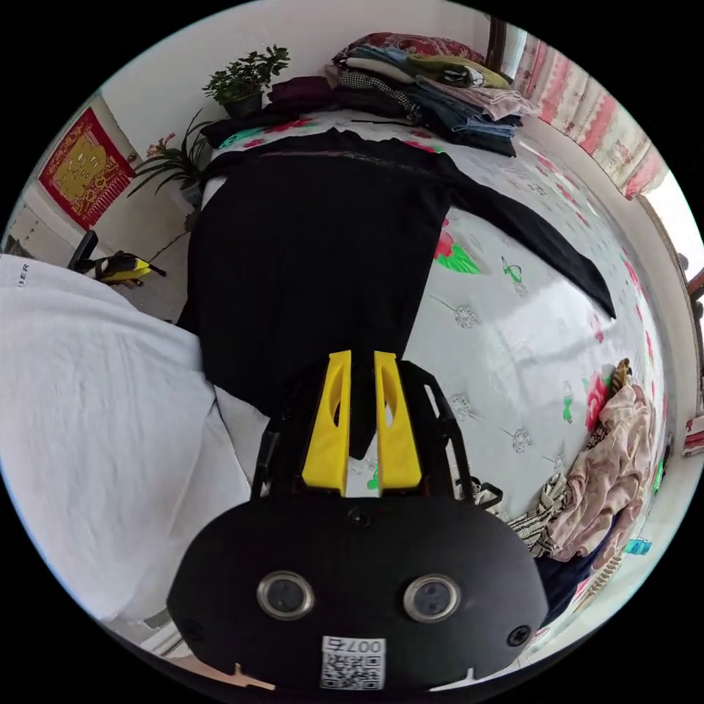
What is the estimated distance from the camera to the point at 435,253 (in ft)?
0.892

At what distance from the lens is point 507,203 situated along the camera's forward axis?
0.275 metres

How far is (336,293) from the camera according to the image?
0.246 meters

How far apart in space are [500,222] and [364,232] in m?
0.295

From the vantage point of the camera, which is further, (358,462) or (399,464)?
(358,462)

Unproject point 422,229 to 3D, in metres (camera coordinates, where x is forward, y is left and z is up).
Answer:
(0.268, -0.105, 0.198)

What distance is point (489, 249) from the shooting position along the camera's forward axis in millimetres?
281

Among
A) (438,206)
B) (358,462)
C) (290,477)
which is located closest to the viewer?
(290,477)

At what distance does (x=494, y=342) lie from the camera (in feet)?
0.796

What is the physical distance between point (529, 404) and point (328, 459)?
30.6 cm

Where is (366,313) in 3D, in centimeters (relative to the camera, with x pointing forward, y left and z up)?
(24.2, -1.5, 5.5)

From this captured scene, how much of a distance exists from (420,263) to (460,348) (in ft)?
0.419

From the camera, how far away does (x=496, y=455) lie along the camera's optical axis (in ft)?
0.694

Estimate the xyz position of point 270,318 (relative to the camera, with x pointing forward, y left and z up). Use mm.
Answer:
(236, 101, 50)

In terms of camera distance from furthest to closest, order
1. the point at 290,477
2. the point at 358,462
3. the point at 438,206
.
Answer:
the point at 438,206, the point at 358,462, the point at 290,477

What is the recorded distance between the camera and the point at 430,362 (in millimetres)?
237

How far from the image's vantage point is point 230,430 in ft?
0.738

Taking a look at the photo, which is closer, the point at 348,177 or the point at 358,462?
the point at 358,462

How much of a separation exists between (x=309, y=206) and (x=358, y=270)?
0.494 feet

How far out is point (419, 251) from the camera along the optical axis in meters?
0.261

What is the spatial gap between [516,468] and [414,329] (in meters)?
0.244

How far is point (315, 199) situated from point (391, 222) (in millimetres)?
132
